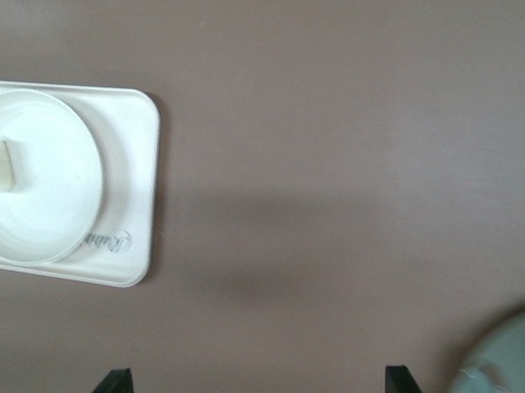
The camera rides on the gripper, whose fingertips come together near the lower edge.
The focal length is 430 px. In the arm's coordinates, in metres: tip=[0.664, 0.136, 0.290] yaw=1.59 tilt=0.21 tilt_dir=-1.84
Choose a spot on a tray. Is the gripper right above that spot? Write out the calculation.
Tray: pixel (132, 195)
Spot straight below the gripper: (332, 260)
Offset right in the image ≈ -0.225 m
Offset up in the image ≈ 0.070 m
Image right, in the arm's axes = (cos(yaw), sin(yaw)) = (cos(1.59), sin(1.59)) = (-0.019, 1.000)
Image up, in the arm's axes = (-sin(yaw), cos(yaw)) = (-1.000, -0.019)
Move = offset right * image right + offset up * image up = -0.225 * (-0.019, 1.000) + 0.070 * (-1.000, -0.019) = (-0.066, -0.226) m
Goal = tip + move = (0.664, 0.136) + (-0.066, -0.226) = (0.598, -0.090) m
Length of the move = sqrt((-0.066)^2 + (-0.226)^2) = 0.235 m
Lined up (within 0.02 m)? 0.235 >= 0.02, so no
